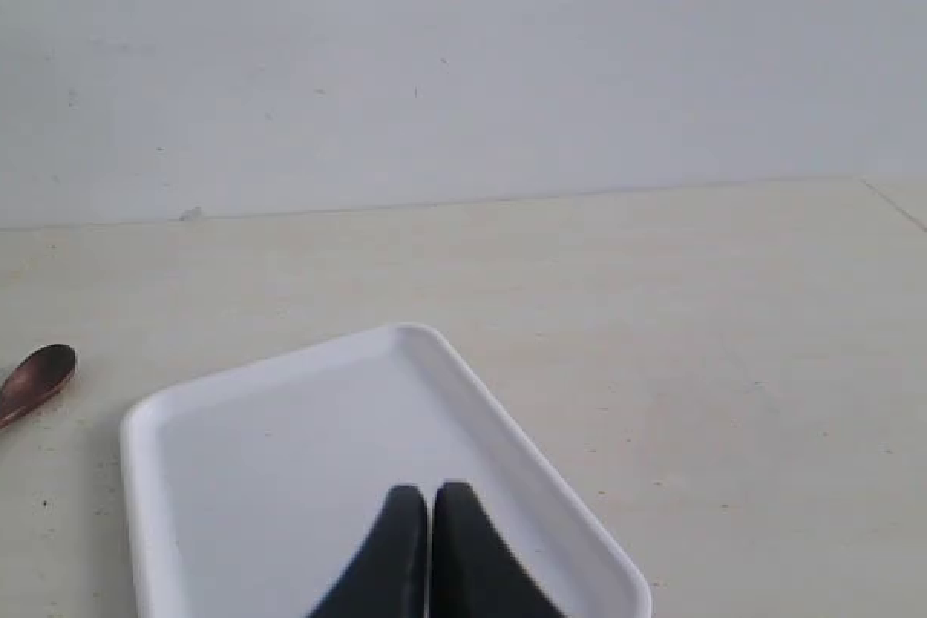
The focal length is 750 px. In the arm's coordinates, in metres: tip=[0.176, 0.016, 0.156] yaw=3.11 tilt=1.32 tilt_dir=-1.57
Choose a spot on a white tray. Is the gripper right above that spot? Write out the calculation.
White tray: at (255, 462)
Spot straight below the gripper: below the picture
Offset right in the picture: about -0.111 m
Offset up in the picture: about 0.219 m
Picture right, in the arm's axes = (cos(yaw), sin(yaw)) = (cos(3.11), sin(3.11)) = (-1.000, 0.032)
Picture up, in the arm's axes = (-sin(yaw), cos(yaw)) = (-0.032, -1.000)
Move = offset right * picture right + offset up * picture up = -0.111 * (-1.000, 0.032) + 0.219 * (-0.032, -1.000) = (0.104, -0.223) m
New position = tip + move = (0.176, 0.016) + (0.104, -0.223) = (0.280, -0.207) m
Length of the move = sqrt(0.104^2 + (-0.223)^2) = 0.246 m
Lined up (within 0.02 m)? 0.246 >= 0.02, so no
